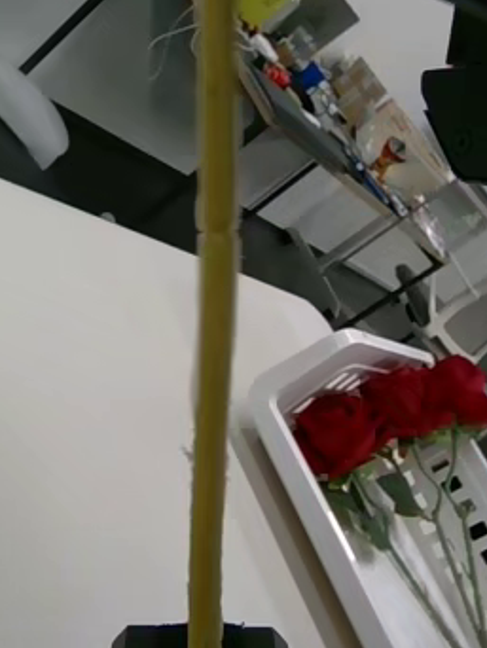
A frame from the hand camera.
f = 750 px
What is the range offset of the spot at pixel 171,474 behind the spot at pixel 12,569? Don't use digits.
Fifteen centimetres

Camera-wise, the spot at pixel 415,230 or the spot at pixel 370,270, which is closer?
The spot at pixel 415,230

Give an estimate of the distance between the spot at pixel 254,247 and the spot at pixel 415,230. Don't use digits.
Eighty-three centimetres

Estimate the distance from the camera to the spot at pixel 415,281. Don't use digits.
Three hundred thirty-five centimetres

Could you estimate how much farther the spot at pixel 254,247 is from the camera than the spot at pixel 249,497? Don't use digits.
Two hundred eighty-one centimetres

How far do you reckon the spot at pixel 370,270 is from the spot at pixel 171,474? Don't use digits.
Three hundred ninety-eight centimetres

